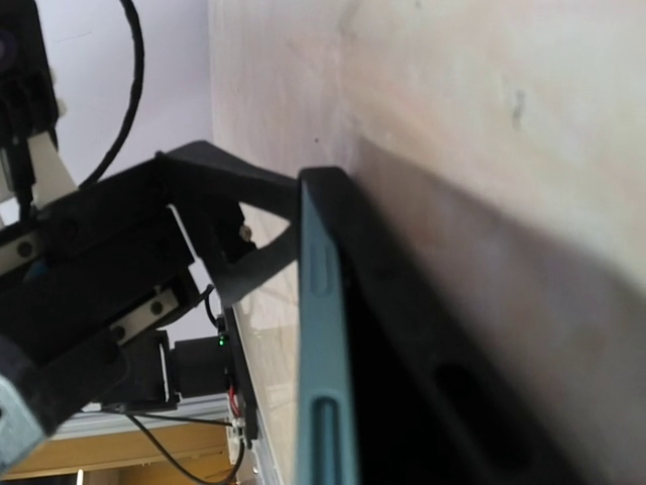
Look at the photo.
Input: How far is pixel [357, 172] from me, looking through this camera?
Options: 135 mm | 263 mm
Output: 135 mm
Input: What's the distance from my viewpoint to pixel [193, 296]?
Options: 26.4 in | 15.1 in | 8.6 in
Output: 8.6 in
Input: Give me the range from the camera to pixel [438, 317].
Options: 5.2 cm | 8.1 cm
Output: 8.1 cm
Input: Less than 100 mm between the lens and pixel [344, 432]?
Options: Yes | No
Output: Yes
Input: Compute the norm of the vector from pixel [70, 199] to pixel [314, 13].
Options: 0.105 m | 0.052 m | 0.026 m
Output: 0.105 m
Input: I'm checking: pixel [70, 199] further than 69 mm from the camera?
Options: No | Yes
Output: Yes
